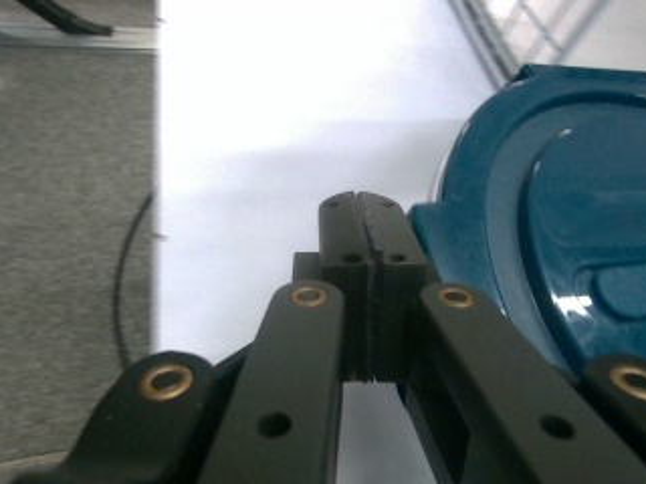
### Give the depth of the lid near [606, 220] relative to the camera.
11.1 cm

### Give the depth of pixel [69, 196] relative to the camera.
86.3 cm

### Give the depth of pixel [556, 107] relative to the camera.
14.4 cm

### Give the depth of pixel [410, 269] relative to the camera.
8.3 cm

### Give the depth of pixel [487, 255] relative to the camera.
10.0 cm

